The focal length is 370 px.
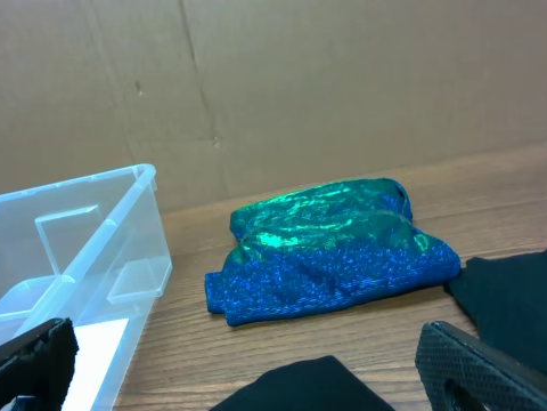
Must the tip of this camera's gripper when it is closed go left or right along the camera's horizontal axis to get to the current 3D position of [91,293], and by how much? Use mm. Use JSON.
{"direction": "left", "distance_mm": 137}

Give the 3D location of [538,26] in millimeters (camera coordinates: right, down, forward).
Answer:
(373, -252, 546)

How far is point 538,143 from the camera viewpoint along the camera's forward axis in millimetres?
605

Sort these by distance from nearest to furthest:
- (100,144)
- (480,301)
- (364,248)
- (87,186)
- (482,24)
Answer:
(480,301), (364,248), (87,186), (482,24), (100,144)

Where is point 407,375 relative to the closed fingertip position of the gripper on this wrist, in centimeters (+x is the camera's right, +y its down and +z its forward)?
(10.8, 9.4, 19.3)

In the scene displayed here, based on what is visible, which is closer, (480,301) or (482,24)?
(480,301)

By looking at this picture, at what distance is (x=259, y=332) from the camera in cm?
35.3

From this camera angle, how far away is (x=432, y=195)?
52.3cm

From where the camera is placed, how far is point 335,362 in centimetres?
28.1

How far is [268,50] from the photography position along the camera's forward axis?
21.82 inches

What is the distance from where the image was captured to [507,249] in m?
0.395

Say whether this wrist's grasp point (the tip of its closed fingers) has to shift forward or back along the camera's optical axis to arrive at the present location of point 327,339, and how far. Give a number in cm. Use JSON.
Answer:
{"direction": "forward", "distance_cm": 23.8}

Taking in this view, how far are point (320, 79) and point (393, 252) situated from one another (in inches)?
12.60

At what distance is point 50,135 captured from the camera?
0.600 m

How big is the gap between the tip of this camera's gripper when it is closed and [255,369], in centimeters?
24.5

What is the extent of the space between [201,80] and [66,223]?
0.289 metres

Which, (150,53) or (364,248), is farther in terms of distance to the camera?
(150,53)

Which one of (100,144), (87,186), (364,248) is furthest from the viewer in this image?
(100,144)

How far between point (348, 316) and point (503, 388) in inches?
11.56

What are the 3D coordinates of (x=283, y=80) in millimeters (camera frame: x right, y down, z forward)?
(14, -193, 572)

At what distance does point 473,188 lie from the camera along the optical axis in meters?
0.518

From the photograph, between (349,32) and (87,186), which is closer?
(87,186)

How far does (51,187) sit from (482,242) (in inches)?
20.14

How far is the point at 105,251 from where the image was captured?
0.302m

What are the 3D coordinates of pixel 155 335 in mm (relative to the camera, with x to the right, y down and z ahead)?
(-122, 134, 374)

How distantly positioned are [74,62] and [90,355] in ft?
1.459

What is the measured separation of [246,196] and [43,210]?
314 mm
